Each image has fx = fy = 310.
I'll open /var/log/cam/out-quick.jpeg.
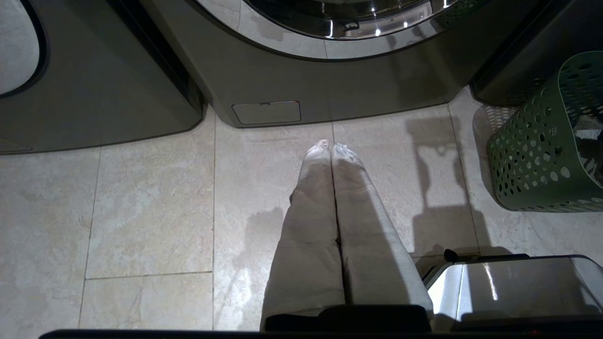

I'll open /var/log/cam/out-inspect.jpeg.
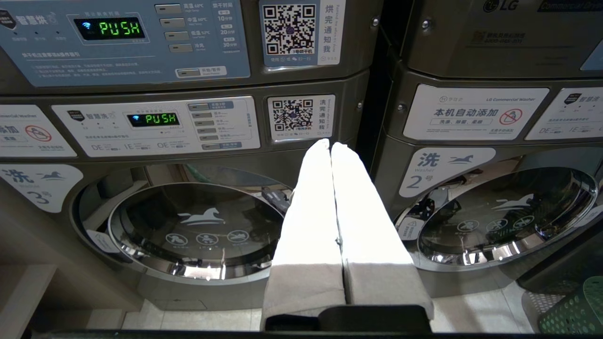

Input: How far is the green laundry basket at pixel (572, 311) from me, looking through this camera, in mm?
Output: 961 millimetres
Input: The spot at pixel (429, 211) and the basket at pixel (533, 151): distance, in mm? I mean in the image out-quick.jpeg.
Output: 264 millimetres
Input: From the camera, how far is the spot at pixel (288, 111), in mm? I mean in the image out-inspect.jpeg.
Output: 470 millimetres
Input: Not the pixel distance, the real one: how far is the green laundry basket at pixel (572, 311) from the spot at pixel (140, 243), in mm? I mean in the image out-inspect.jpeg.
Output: 1289 millimetres
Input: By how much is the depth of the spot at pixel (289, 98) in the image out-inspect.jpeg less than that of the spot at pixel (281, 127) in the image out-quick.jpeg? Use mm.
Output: 417 millimetres
